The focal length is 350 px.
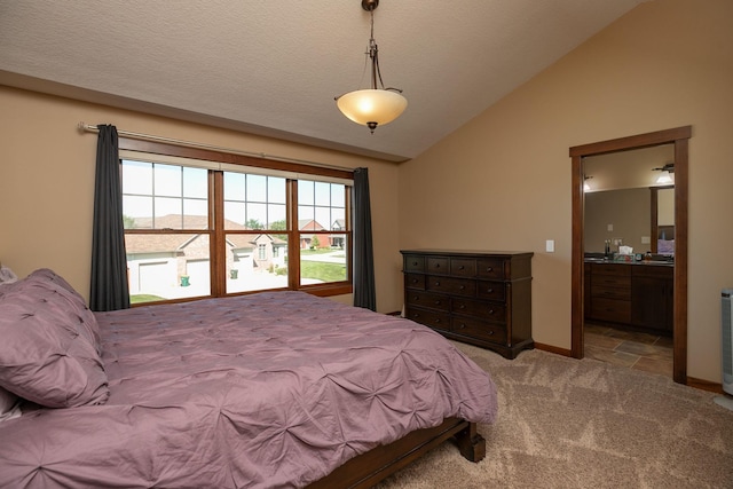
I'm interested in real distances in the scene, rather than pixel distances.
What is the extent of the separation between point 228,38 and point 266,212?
1.90 meters

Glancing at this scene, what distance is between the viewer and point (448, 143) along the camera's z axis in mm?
4520

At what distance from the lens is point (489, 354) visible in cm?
355

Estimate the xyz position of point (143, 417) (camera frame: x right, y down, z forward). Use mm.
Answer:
(-684, 531, 1061)

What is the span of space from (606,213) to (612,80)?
2643mm

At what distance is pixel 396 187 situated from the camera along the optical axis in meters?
5.25

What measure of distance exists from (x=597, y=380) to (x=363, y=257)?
108 inches

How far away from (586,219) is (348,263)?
12.5 ft

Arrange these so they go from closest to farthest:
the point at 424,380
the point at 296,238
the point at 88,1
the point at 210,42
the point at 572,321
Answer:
the point at 424,380 → the point at 88,1 → the point at 210,42 → the point at 572,321 → the point at 296,238

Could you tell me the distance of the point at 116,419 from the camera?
1.04m

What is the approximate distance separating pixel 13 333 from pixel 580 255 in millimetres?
3951

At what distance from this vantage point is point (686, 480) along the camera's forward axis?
172 centimetres

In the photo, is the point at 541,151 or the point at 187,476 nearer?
the point at 187,476

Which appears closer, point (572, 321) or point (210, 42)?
point (210, 42)

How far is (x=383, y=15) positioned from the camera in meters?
2.61

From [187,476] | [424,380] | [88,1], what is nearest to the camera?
[187,476]

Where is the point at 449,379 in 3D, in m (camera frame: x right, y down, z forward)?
(0.42, 0.68, 1.75)

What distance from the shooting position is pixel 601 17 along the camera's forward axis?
308 centimetres

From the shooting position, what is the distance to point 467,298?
3.76 metres

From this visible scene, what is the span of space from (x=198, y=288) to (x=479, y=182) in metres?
3.42

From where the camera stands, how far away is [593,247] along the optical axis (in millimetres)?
5332

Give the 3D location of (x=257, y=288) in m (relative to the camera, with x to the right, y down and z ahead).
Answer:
(-1.28, 0.51, 4.04)
